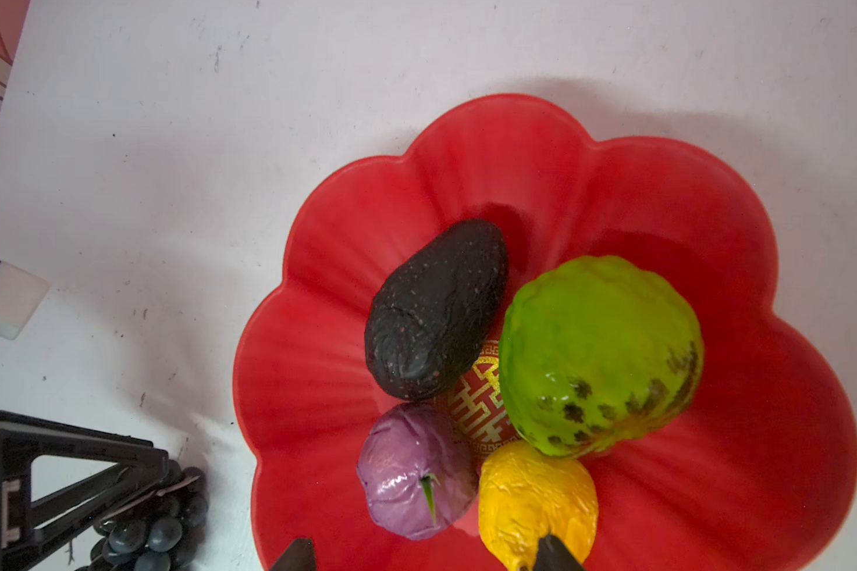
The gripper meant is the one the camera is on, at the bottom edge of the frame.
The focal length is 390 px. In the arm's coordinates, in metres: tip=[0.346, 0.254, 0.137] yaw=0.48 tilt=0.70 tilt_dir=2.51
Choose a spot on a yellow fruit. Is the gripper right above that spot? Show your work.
Yellow fruit: pixel (538, 498)
Where the gripper would land: (485, 487)
Error right in the picture ≈ 0.022 m
Error up in the picture ≈ -0.001 m
Picture right, in the arm's axes = (cos(yaw), sin(yaw)) = (cos(0.48), sin(0.48)) = (0.887, 0.462)
Picture up, in the arm's axes = (-sin(yaw), cos(yaw)) = (-0.462, 0.887)
Move = error right × picture right + error up × picture up = 0.022 × (0.887, 0.462) + (-0.001) × (-0.462, 0.887) = (0.020, 0.009) m
Goal = tip + move = (0.346, 0.254) + (0.020, 0.009) = (0.366, 0.263) m
Length of the move = √(0.020² + 0.009²) = 0.022 m
Lined up (within 0.02 m)? 0.022 ≥ 0.02, so no
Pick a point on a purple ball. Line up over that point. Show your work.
Purple ball: pixel (414, 461)
Where the gripper would land: (485, 487)
Error right in the picture ≈ -0.029 m
Error up in the picture ≈ 0.011 m
Picture right, in the arm's axes = (cos(yaw), sin(yaw)) = (cos(0.48), sin(0.48)) = (0.887, 0.462)
Picture up, in the arm's axes = (-sin(yaw), cos(yaw)) = (-0.462, 0.887)
Move = error right × picture right + error up × picture up = -0.029 × (0.887, 0.462) + 0.011 × (-0.462, 0.887) = (-0.031, -0.004) m
Goal = tip + move = (0.346, 0.254) + (-0.031, -0.004) = (0.315, 0.250) m
Length of the move = √((-0.031)² + (-0.004)²) = 0.031 m
Lined up before the move (within 0.02 m)? 0.031 ≥ 0.02, so no
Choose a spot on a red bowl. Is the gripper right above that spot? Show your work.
Red bowl: pixel (724, 498)
Where the gripper would land: (485, 487)
Error right in the picture ≈ 0.090 m
Error up in the picture ≈ -0.001 m
Picture right, in the arm's axes = (cos(yaw), sin(yaw)) = (cos(0.48), sin(0.48)) = (0.887, 0.462)
Picture up, in the arm's axes = (-sin(yaw), cos(yaw)) = (-0.462, 0.887)
Move = error right × picture right + error up × picture up = 0.090 × (0.887, 0.462) + (-0.001) × (-0.462, 0.887) = (0.080, 0.041) m
Goal = tip + move = (0.346, 0.254) + (0.080, 0.041) = (0.426, 0.295) m
Length of the move = √(0.080² + 0.041²) = 0.090 m
Lined up (within 0.02 m)? 0.090 ≥ 0.02, so no
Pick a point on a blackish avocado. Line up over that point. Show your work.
Blackish avocado: pixel (433, 311)
Where the gripper would land: (485, 487)
Error right in the picture ≈ -0.019 m
Error up in the picture ≈ 0.072 m
Picture right, in the arm's axes = (cos(yaw), sin(yaw)) = (cos(0.48), sin(0.48)) = (0.887, 0.462)
Picture up, in the arm's axes = (-sin(yaw), cos(yaw)) = (-0.462, 0.887)
Move = error right × picture right + error up × picture up = -0.019 × (0.887, 0.462) + 0.072 × (-0.462, 0.887) = (-0.050, 0.055) m
Goal = tip + move = (0.346, 0.254) + (-0.050, 0.055) = (0.296, 0.309) m
Length of the move = √((-0.050)² + 0.055²) = 0.074 m
Lined up before the move (within 0.02 m)? 0.074 ≥ 0.02, so no
